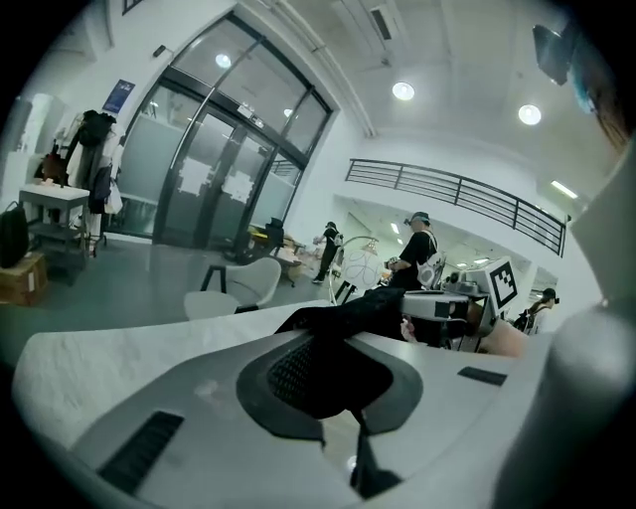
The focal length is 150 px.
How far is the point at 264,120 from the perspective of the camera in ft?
7.550

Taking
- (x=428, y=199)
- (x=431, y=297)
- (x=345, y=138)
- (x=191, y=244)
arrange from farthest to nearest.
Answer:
(x=345, y=138) → (x=428, y=199) → (x=191, y=244) → (x=431, y=297)

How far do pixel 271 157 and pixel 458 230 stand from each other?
4.312 m

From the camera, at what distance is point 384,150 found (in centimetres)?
369.0

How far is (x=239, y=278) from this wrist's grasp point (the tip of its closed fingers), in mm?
1098

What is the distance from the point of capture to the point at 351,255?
44.5 centimetres

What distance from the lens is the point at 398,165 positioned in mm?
3404

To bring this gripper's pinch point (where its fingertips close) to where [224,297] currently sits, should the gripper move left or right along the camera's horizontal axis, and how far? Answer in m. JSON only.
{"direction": "left", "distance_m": 0.696}

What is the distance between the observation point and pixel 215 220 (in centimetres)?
245.5

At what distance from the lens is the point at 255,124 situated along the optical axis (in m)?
2.171

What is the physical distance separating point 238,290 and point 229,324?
74.0 centimetres

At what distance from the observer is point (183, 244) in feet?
7.000

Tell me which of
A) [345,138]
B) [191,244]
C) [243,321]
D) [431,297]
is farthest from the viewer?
[345,138]

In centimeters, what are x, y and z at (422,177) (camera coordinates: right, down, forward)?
(251.6, -189.9, 307.8)

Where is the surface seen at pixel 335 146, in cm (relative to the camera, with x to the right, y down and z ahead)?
(37.7, -289.4, 353.9)

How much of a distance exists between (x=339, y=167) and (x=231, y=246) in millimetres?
3530

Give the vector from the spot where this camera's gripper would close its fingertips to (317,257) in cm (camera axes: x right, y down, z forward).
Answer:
(-10.8, 5.5, 375.1)

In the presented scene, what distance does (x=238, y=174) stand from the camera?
2436mm

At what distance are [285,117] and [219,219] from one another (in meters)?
2.604

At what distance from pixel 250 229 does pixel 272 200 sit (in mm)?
832

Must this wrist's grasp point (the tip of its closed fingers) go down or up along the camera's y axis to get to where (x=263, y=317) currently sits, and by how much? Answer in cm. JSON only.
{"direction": "down", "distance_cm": 17.7}

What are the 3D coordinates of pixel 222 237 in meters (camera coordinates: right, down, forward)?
(-1.981, -0.334, 2.673)

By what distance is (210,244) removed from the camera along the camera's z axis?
2535mm

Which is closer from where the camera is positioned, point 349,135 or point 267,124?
point 267,124

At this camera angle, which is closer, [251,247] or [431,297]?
[431,297]

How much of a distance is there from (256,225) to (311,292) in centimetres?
192.1

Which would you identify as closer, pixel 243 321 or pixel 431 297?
pixel 431 297
